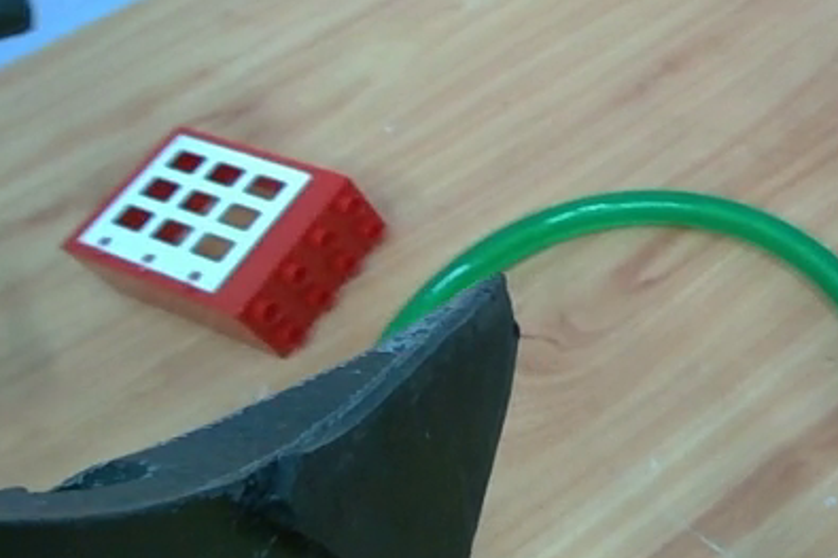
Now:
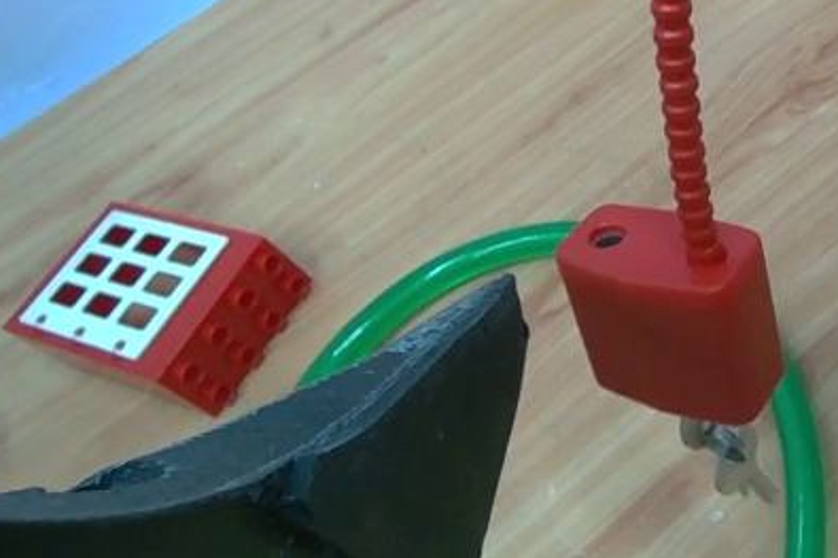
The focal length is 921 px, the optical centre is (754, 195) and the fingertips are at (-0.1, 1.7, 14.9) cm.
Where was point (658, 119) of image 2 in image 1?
[757, 96]
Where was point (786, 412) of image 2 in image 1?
out of view
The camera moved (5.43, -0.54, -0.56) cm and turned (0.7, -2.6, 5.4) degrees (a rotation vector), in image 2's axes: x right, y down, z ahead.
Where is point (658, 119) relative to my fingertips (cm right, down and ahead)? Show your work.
Match in image 1: (757, 96)
Lens distortion: small
Without the rotation = (757, 96) rotated by (-0.7, 2.6, -5.4) degrees = (790, 105)
Disparity in x = 790 − 658 = 132 px
Pixels from centre = 790 − 754 = 36 px
Depth = (focal length × move right − pixels from centre × move ahead) / disparity = (921 × 5.43 − 36 × (-0.56)) / 132 = (5001.03 − (-20.16)) / 132 = 5021.19 / 132 = 38.0 cm
Right of the camera = (x − centre x) × depth / focal length = (658 − 754) × 38.0 / 921 = -4.0 cm
Down from the camera = (y − centre y) × depth / focal length = (119 − 195) × 38.0 / 921 = -3.1 cm
From the fingertips = (right, down, depth) − fingertips = (-4.0, -3.1, 38.0) − (-0.1, 1.7, 14.9) = (-3.9, -4.8, 23.1) cm
Between the fingers? no
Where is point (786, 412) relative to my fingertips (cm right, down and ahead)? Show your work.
Match in image 1: out of view, so can't triangulate
Estimated depth ≈ 27.6 cm
Right of the camera = (x − centre x) × depth / focal length = (786 − 754) × 27.6 / 921 = 1.0 cm
Down from the camera = (y − centre y) × depth / focal length = (412 − 195) × 27.6 / 921 = 6.5 cm
From the fingertips = (right, down, depth) − fingertips = (1.0, 6.5, 27.6) − (-0.1, 1.7, 14.9) = (1.1, 4.8, 12.7) cm
Between the fingers? no
